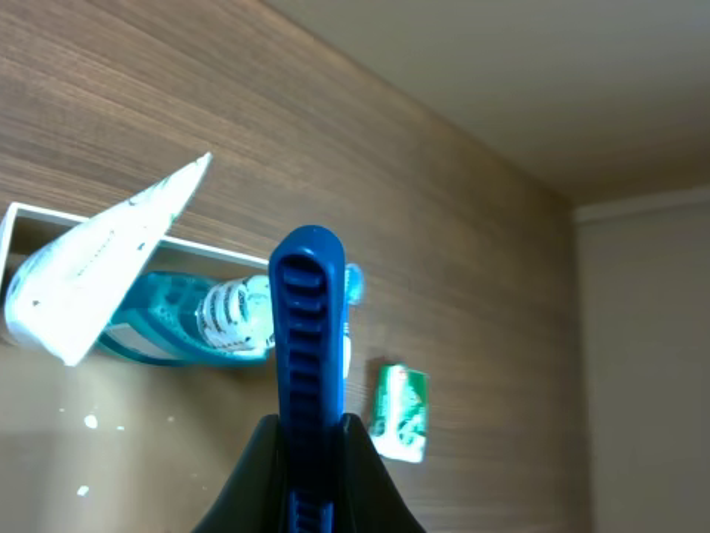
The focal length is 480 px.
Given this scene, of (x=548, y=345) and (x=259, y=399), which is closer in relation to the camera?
(x=259, y=399)

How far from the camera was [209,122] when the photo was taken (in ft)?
1.310

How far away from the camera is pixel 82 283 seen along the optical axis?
15.7 centimetres

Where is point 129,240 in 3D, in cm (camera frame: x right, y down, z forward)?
(-7.4, -0.9, 15.2)

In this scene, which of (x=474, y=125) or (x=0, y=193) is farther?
(x=474, y=125)

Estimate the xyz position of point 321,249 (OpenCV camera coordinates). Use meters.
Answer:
(-0.005, -0.002, 0.071)

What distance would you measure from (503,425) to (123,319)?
1.706ft

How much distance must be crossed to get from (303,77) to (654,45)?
0.344 meters

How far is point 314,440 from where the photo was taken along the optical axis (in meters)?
0.084

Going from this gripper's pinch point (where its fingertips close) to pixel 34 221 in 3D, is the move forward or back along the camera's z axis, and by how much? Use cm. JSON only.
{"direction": "forward", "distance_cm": 11.9}

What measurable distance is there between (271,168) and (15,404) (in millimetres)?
272

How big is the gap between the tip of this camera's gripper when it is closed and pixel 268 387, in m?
0.315

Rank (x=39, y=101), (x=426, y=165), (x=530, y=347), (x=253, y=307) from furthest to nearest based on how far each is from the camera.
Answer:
(x=530, y=347) > (x=426, y=165) > (x=39, y=101) > (x=253, y=307)

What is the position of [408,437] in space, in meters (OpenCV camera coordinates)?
(0.050, 0.161, 0.458)

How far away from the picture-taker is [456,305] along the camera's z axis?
0.596m

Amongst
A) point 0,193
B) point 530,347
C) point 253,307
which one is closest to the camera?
point 253,307

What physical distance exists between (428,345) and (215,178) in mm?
299

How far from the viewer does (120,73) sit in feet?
1.157

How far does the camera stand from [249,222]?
0.410 m

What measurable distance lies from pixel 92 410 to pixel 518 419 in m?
0.530

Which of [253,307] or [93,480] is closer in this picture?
[253,307]

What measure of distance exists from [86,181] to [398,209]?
33.0 centimetres

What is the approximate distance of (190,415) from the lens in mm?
346

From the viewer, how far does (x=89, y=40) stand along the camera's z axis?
0.340 meters

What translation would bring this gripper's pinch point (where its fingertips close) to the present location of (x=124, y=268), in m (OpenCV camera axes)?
(-0.065, -0.033, 0.054)

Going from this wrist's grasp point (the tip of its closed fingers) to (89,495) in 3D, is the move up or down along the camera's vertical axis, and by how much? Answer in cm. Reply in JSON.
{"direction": "down", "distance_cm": 11.2}

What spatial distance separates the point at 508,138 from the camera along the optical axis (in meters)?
0.679
